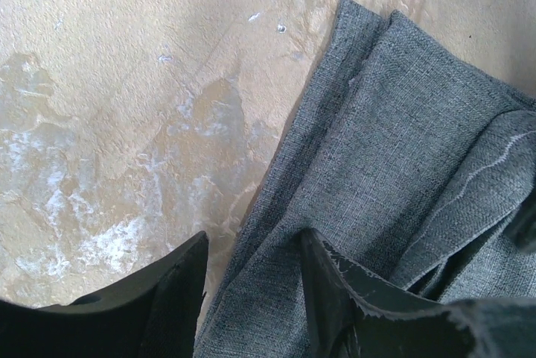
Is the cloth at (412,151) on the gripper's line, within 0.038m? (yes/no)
no
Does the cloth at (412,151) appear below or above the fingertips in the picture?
above
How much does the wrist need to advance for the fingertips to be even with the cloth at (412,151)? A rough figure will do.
approx. 3cm
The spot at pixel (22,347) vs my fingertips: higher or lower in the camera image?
lower
